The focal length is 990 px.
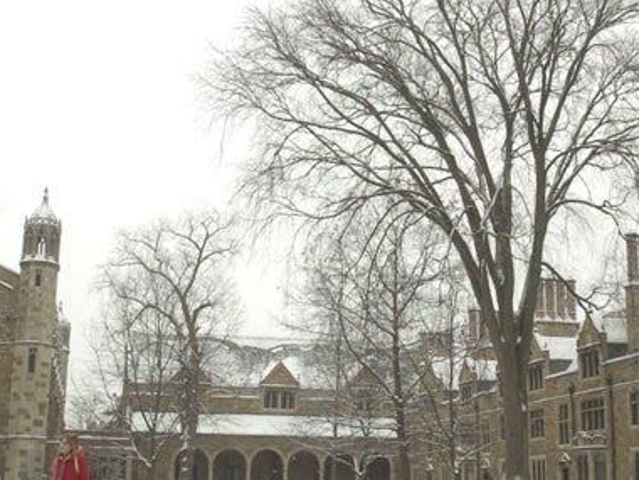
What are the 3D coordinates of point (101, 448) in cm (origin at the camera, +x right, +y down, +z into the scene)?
(-1339, 1292, 6309)

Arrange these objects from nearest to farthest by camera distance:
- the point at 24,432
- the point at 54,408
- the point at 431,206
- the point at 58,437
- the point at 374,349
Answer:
the point at 431,206 < the point at 374,349 < the point at 24,432 < the point at 58,437 < the point at 54,408

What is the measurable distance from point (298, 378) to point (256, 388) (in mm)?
3410

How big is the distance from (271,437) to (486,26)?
164ft

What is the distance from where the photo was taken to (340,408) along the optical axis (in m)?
53.5

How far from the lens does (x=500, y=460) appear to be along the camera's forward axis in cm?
5865

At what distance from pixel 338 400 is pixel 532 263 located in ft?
87.6

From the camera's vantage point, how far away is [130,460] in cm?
6555

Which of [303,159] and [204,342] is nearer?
[303,159]

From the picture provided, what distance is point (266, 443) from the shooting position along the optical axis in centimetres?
7102

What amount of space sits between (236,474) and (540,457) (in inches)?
1047

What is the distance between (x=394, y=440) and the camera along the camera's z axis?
4831 cm

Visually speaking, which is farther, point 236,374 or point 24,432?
point 236,374

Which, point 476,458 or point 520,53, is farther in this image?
point 476,458

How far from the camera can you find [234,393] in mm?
75856

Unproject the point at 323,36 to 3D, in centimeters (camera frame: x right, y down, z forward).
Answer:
(12, -526, 2560)

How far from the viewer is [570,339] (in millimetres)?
58210

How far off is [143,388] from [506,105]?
52699 millimetres

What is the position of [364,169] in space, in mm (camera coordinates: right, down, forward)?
(1194, -1882, 26331)

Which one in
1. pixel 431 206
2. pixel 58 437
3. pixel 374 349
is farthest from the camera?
pixel 58 437

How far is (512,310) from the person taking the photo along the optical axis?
82.2 feet

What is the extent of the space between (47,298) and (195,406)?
12.7m

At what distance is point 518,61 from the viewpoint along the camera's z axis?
2485 centimetres
